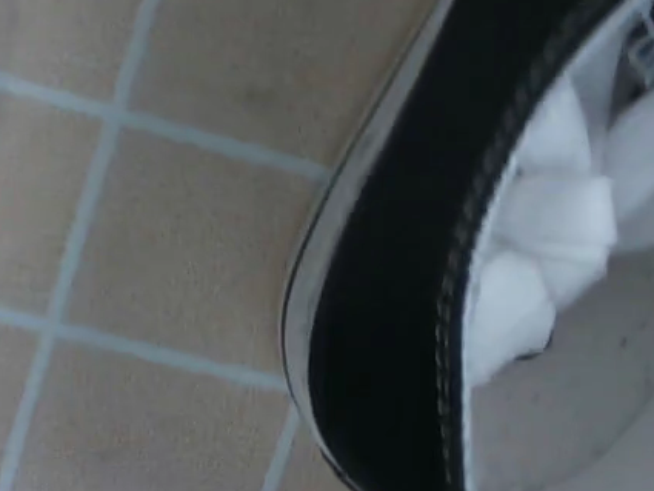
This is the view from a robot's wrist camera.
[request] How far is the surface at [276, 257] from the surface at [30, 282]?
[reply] 0.044 m.
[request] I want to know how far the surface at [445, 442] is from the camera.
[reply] 0.174 m.
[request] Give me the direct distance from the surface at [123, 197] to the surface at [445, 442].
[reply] 0.088 m.
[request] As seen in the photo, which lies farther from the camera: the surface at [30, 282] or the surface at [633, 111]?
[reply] The surface at [30, 282].
